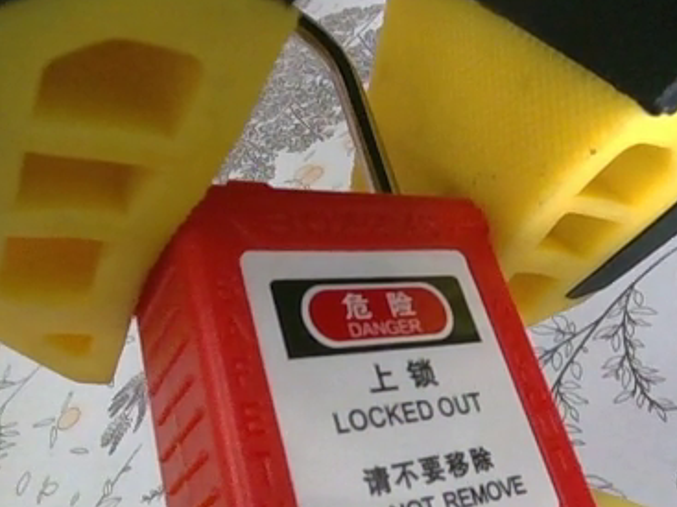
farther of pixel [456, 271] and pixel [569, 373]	pixel [569, 373]
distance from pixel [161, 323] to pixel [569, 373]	5.7 in
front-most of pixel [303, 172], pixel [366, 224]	pixel [366, 224]
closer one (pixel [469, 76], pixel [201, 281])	pixel [201, 281]
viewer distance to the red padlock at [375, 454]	2.6 in
